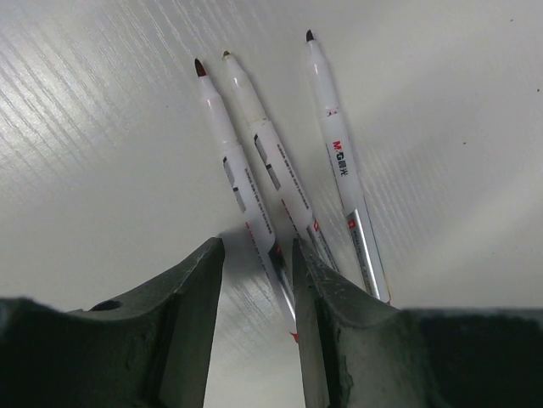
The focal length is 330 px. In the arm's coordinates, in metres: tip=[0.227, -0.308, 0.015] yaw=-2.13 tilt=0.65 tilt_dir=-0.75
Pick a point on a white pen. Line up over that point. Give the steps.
White pen: at (333, 121)
Going straight down, the gripper lands at: (273, 248)
Offset right in the image ≈ 0.023 m
Offset up in the image ≈ 0.055 m
Image right, in the arm's axes = (cos(yaw), sin(yaw)) = (cos(-2.13), sin(-2.13)) = (-0.531, -0.848)
Image up, in the arm's axes = (-sin(yaw), cos(yaw)) = (0.848, -0.531)
Move = offset right × image right + offset up × image up = 0.023 × (-0.531, -0.848) + 0.055 × (0.848, -0.531) = (0.034, -0.049) m
Goal = tip + move = (0.227, -0.308) + (0.034, -0.049) = (0.261, -0.357) m
Distance to move = √(0.034² + (-0.049)²) = 0.060 m
Already lined up (within 0.02 m)? 0.060 ≥ 0.02, so no
